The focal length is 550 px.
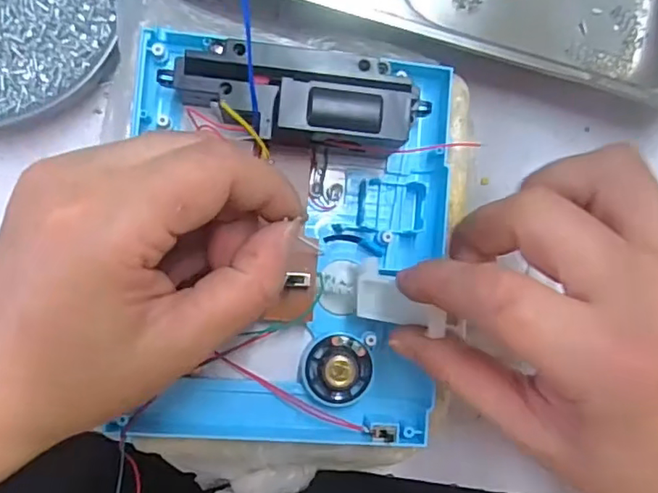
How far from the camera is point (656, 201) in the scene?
0.547ft

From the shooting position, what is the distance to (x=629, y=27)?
0.954 ft

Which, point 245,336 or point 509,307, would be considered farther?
point 245,336

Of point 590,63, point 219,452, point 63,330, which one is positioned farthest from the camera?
point 590,63

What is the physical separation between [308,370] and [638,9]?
25.4 cm

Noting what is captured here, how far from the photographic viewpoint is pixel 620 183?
0.17 meters

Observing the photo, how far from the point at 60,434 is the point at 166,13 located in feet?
0.55

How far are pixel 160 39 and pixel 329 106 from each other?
0.08 metres

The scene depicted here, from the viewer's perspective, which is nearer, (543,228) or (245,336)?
(543,228)

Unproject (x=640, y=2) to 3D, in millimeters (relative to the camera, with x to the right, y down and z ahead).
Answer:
(164, -129, 292)

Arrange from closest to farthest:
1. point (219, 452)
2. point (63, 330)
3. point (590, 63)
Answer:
point (63, 330) < point (219, 452) < point (590, 63)

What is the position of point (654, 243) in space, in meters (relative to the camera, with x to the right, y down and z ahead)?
(0.098, -0.001, 0.167)

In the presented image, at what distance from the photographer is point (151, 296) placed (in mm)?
165

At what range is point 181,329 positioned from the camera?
16.7cm

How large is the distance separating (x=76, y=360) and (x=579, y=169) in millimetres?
162

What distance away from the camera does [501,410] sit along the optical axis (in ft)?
0.61

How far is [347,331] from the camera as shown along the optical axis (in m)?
0.24

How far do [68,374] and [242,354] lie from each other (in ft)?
0.29

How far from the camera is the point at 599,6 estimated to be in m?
0.29

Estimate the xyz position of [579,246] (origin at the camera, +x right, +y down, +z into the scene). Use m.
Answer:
(0.074, 0.000, 0.164)

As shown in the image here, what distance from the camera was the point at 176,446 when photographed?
0.751 feet

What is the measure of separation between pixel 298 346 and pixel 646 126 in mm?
218

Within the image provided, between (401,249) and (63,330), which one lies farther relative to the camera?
(401,249)
